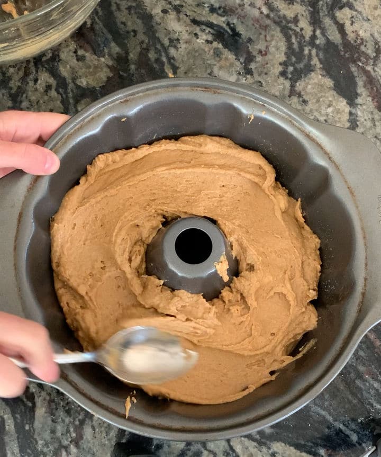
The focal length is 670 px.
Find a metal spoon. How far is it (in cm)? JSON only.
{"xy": [136, 356], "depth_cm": 42.5}
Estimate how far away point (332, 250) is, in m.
0.453
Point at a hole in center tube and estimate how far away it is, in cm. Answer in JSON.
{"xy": [193, 245], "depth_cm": 47.9}
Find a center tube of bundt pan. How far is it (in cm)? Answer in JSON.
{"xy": [192, 257], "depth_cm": 48.5}
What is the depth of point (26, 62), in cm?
52.6
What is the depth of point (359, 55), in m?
0.545
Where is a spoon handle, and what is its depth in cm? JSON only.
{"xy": [65, 358], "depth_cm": 40.3}
